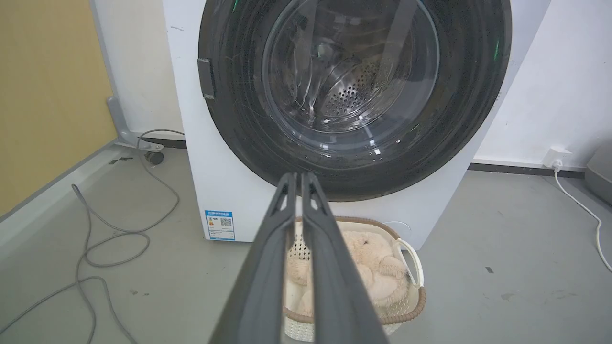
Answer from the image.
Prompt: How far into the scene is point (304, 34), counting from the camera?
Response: 416 mm

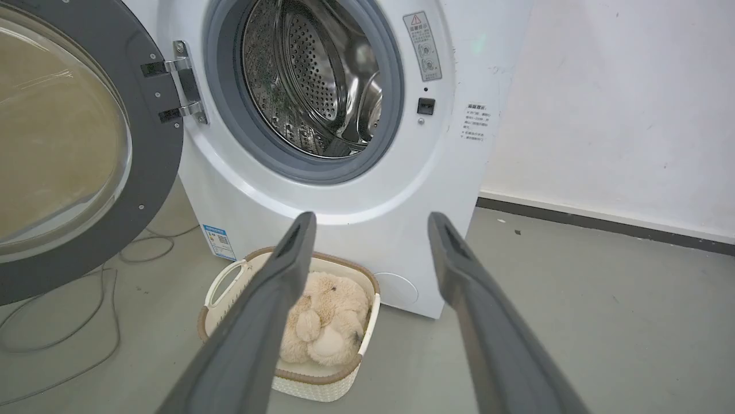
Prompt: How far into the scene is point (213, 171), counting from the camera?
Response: 578 mm

